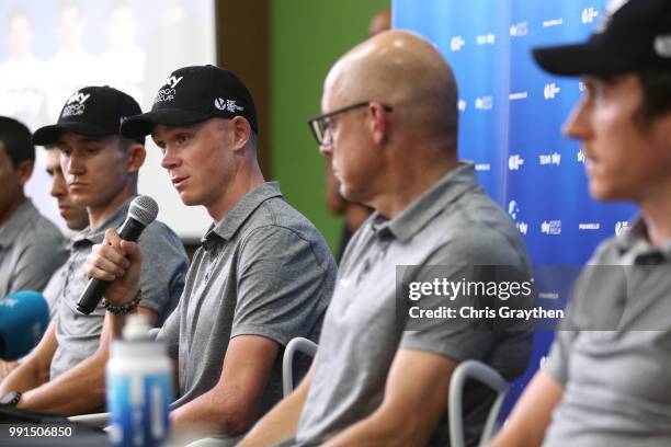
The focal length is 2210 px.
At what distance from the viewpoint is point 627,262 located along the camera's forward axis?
3.00 metres

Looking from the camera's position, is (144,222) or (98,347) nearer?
(144,222)

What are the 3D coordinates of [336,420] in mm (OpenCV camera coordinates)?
(1, 343, 3857)

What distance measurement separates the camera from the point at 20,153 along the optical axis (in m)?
8.49

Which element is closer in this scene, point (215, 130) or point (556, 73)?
point (556, 73)

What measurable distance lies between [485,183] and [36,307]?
1491 mm

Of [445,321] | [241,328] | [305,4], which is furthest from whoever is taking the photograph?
[305,4]

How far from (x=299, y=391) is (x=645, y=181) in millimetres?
1586

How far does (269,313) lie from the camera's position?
16.0 ft

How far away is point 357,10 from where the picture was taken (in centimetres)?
987

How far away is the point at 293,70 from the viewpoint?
10.7m

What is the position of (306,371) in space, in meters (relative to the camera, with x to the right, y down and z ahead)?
(-0.07, 0.34, 5.04)

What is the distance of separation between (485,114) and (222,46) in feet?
13.7

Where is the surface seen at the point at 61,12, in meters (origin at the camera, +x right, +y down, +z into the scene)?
(-1.41, -1.09, 11.42)

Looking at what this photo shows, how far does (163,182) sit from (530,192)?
471 centimetres

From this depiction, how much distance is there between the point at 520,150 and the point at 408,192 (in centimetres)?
237

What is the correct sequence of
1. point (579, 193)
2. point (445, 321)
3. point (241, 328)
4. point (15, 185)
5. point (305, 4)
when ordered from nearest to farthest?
point (445, 321), point (241, 328), point (579, 193), point (15, 185), point (305, 4)

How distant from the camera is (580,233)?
19.7 ft

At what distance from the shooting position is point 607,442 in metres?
2.90

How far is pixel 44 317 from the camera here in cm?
595

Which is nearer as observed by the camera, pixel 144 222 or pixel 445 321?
pixel 445 321

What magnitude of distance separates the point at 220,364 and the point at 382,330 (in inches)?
54.8

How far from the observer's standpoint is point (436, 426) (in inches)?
146
